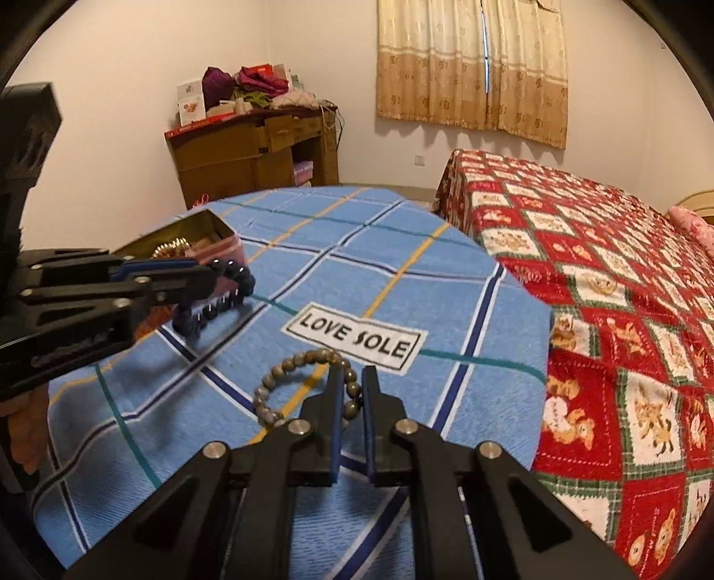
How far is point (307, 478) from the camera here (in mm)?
64

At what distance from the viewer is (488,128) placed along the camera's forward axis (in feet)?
4.900

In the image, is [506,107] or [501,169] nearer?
[501,169]

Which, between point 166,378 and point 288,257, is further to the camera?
point 288,257

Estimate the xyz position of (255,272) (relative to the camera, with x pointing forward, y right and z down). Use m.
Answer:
(0.260, -0.093, -0.031)

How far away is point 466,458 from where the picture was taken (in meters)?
0.068

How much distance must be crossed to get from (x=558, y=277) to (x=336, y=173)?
2144 mm

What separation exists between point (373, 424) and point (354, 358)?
0.291ft

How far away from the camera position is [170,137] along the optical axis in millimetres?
1008

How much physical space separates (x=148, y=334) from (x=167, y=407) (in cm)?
9.3

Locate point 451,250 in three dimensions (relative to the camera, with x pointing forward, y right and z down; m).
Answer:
(0.251, 0.101, -0.052)

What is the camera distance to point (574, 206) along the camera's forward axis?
44.7cm

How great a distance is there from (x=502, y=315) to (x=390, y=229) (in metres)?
0.176

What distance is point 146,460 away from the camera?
0.108m

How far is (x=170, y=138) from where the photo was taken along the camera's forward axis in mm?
1027

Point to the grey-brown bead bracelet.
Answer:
(303,384)

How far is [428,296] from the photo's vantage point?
198 mm

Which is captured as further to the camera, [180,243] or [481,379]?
[180,243]
